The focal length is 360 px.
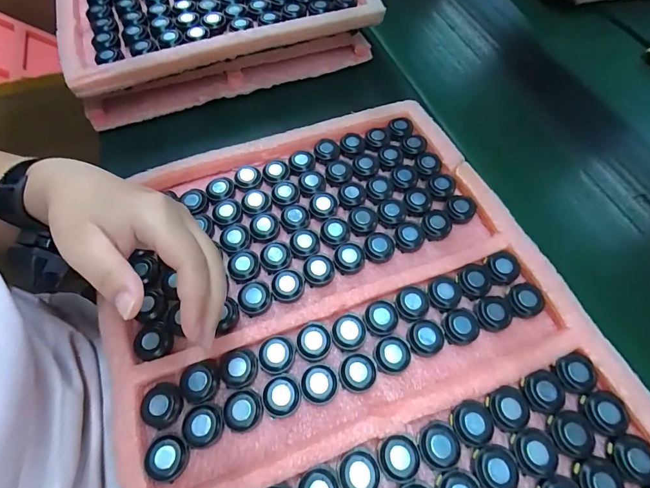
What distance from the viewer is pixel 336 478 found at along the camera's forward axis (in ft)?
0.85

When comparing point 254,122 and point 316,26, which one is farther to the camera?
point 254,122

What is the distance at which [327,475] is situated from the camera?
0.843ft

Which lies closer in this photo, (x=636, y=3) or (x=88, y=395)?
(x=88, y=395)

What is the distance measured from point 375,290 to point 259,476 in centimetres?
16.4

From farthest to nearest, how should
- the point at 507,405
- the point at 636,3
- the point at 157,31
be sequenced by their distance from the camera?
1. the point at 636,3
2. the point at 157,31
3. the point at 507,405

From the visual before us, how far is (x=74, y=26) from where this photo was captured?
0.42m

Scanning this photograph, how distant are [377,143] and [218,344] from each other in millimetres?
269

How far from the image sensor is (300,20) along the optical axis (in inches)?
16.63

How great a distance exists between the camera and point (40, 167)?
0.25 m

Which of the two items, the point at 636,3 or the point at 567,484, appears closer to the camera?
the point at 567,484

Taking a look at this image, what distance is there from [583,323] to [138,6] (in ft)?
1.97

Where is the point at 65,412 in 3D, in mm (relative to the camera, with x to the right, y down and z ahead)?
(-183, 119, 252)

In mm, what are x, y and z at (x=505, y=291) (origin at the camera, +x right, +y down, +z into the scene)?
(162, 42, 330)

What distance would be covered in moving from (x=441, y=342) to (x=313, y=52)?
0.39 metres

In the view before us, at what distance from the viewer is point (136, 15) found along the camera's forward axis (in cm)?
43.4

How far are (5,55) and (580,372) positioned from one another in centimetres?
110.4

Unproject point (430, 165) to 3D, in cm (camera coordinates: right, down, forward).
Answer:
(11.3, -8.5, 38.9)

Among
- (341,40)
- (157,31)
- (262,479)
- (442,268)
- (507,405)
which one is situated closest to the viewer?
(262,479)

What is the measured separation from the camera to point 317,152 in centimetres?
39.8

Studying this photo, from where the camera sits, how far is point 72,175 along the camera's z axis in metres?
0.24

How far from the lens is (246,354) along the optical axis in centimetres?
29.2

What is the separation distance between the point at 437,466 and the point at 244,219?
10.46 inches
